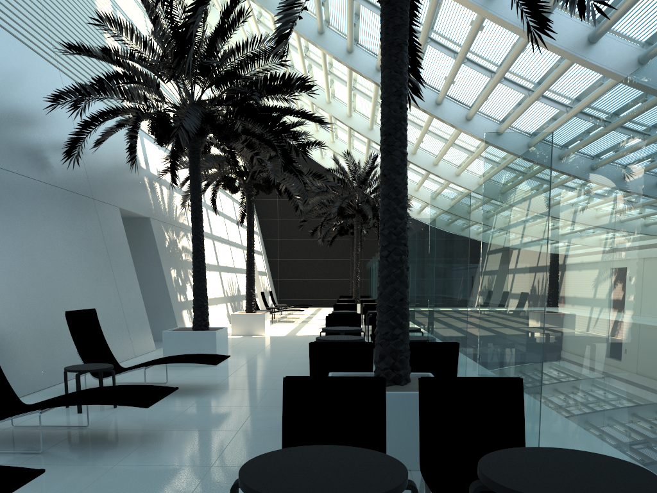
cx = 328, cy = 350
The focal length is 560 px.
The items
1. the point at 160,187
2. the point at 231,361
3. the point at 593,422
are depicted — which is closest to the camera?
the point at 593,422

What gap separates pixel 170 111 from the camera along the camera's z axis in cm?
1024

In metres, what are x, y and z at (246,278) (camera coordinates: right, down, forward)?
(-2.41, -2.11, 16.47)

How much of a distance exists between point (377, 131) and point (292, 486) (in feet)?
71.3

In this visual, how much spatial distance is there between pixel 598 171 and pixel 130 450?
14.3 ft

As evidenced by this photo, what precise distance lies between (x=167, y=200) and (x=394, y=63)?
1292cm

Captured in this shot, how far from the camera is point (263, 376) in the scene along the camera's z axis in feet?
30.1

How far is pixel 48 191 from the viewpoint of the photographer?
31.1ft

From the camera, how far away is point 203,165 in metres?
14.5

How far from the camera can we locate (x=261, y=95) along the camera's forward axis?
32.9 feet

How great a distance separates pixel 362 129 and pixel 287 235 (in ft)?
45.1

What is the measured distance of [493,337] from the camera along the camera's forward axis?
4410 mm

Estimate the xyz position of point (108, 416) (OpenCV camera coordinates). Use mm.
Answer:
(-2523, 761, 6421)

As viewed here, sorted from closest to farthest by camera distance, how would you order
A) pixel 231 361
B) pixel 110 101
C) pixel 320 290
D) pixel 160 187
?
1. pixel 231 361
2. pixel 110 101
3. pixel 160 187
4. pixel 320 290

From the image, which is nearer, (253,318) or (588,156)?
(588,156)

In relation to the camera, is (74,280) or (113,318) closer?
(74,280)

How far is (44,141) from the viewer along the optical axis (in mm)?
9736

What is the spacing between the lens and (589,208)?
356 centimetres

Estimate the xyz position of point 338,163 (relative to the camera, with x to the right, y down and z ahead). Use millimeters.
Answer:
(414, -7793, 23289)

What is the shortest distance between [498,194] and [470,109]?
40.8 feet

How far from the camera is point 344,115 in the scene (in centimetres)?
2173

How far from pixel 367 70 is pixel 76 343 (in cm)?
1213
